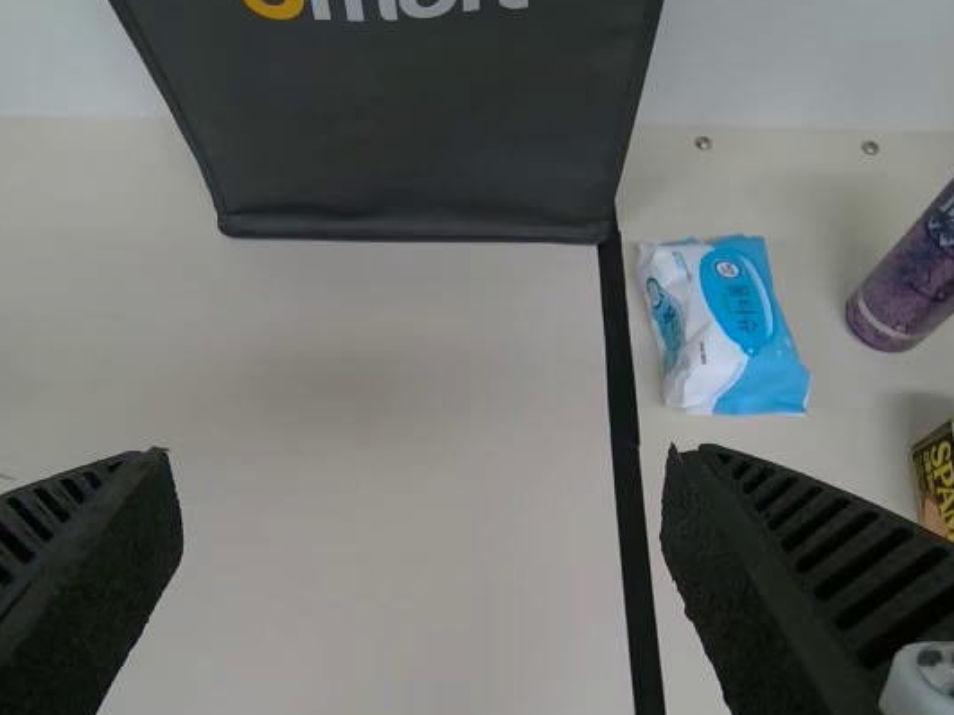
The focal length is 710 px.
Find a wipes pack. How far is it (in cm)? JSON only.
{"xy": [732, 363], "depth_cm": 43.8}
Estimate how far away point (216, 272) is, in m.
0.522
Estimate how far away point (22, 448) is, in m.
0.462
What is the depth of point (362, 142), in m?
0.458
